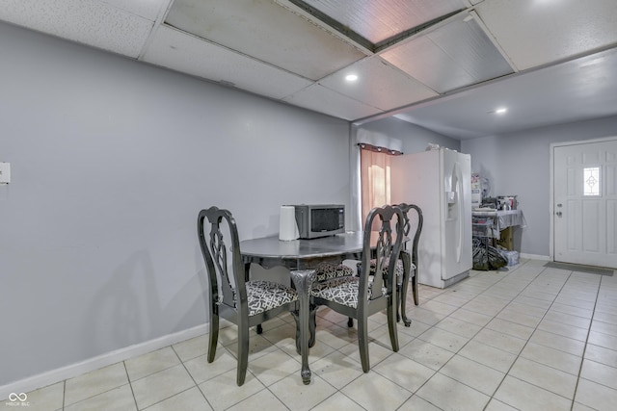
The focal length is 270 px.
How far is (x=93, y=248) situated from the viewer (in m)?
1.92

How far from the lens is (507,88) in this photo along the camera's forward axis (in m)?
3.03

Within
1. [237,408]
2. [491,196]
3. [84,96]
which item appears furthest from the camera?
[491,196]

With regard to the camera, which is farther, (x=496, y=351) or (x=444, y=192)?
(x=444, y=192)

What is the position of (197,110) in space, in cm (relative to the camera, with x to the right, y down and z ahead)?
(-97, -83, 238)

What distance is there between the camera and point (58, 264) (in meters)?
1.81

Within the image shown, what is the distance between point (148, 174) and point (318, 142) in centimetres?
189

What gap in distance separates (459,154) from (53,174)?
417 cm

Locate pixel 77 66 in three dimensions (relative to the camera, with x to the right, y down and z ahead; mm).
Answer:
(-1574, -947, 1867)

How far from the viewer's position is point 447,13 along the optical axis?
163 cm

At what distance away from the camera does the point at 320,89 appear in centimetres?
262

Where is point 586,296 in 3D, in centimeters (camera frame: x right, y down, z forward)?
(313, 103, 309)

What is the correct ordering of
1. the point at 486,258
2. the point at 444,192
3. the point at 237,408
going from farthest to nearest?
the point at 486,258, the point at 444,192, the point at 237,408

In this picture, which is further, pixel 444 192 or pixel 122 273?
pixel 444 192

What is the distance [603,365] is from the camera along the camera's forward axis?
72.9 inches

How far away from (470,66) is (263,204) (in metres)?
2.20

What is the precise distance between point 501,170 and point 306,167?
13.9 feet

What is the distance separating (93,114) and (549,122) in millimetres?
6060

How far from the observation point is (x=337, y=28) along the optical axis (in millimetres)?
1743

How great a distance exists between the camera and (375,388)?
1.66m

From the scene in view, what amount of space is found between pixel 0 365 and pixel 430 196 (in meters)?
4.00

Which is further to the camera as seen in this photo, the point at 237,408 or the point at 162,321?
the point at 162,321

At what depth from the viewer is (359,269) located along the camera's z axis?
7.84ft
